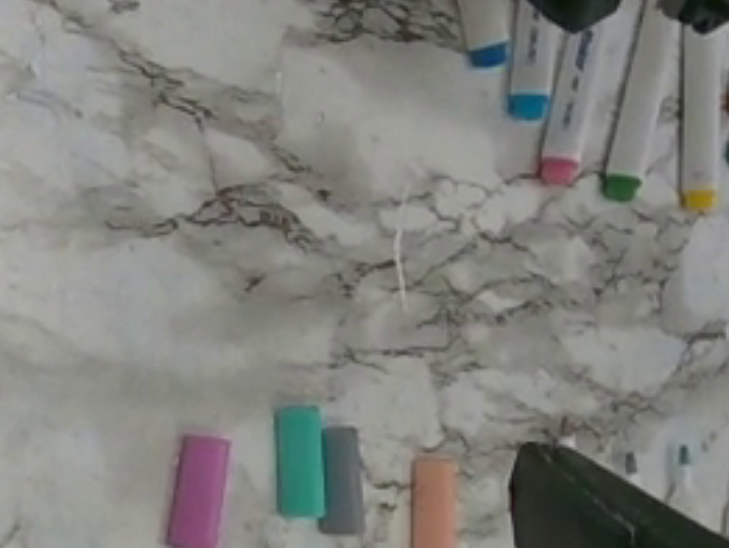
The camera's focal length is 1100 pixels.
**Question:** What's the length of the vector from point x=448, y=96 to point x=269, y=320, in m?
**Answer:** 0.10 metres

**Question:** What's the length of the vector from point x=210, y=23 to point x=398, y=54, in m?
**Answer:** 0.07 metres

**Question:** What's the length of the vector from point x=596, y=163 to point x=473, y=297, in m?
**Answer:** 0.08 metres

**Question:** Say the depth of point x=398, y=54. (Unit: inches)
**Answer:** 14 inches

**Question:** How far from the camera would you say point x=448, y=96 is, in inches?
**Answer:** 14 inches

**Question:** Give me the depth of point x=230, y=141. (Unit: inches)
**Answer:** 12 inches

